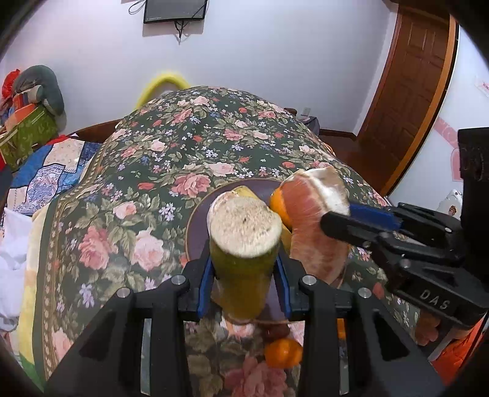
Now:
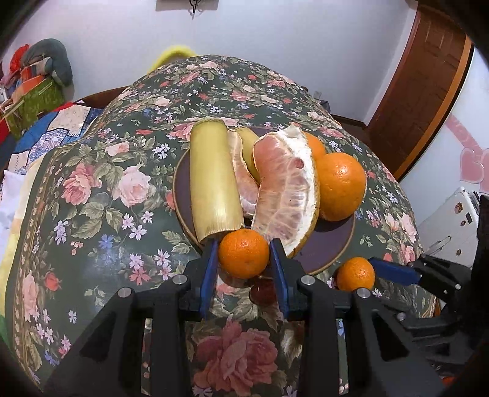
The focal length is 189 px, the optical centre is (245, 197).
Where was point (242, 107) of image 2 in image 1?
[236, 149]
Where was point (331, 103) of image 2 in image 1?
[319, 118]
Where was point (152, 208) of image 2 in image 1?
[169, 271]
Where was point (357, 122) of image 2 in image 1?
[346, 133]
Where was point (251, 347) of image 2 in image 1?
[266, 374]
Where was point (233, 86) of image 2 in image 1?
[225, 123]
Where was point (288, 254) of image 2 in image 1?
hidden
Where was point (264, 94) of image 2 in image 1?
[256, 129]
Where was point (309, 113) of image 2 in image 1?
[300, 147]
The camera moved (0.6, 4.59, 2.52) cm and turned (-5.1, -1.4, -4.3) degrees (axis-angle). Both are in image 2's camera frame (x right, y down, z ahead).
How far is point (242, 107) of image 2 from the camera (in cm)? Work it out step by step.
In image 1: (236, 149)
Lens distortion: too large to triangulate
Depth by eye ≈ 36.0 cm
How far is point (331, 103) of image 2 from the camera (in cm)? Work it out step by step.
In image 1: (319, 118)
Lens distortion: too large to triangulate
Depth by eye ≈ 162.7 cm
